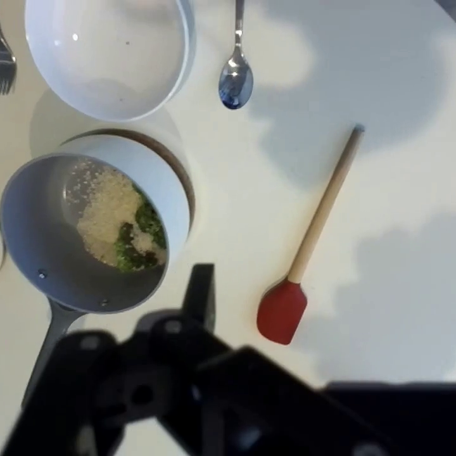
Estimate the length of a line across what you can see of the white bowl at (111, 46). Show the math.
Real size ≈ 17.6 cm
Opposite edges: (34, 60), (191, 60)
Apparent size = 191 - 34 = 157 px
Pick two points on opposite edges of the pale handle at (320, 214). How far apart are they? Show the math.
Real size ≈ 22.1 cm
Opposite edges: (292, 282), (359, 125)
Apparent size = √((359 - 292)² + (282 - 125)²) = 171 px
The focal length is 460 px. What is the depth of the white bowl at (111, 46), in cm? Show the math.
Depth = focal length × real size / apparent size = 460 × 17.6 / 157 = 51.6 cm
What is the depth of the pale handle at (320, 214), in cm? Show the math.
Depth = focal length × real size / apparent size = 460 × 22.1 / 171 = 59.5 cm
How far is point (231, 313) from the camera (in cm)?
67.2
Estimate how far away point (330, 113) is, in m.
0.537
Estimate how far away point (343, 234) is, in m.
0.599
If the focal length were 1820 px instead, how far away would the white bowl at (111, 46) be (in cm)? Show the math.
Depth = focal length × real size / apparent size = 1820 × 17.6 / 157 = 204.0 cm
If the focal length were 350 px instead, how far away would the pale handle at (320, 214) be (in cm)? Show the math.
Depth = focal length × real size / apparent size = 350 × 22.1 / 171 = 45.2 cm
